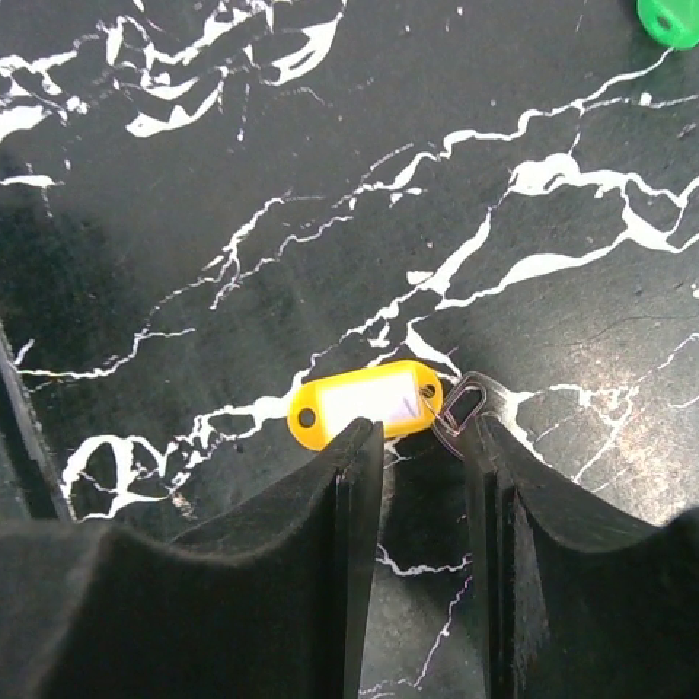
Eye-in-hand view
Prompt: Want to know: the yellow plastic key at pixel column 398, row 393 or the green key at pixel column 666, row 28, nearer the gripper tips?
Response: Go with the yellow plastic key.

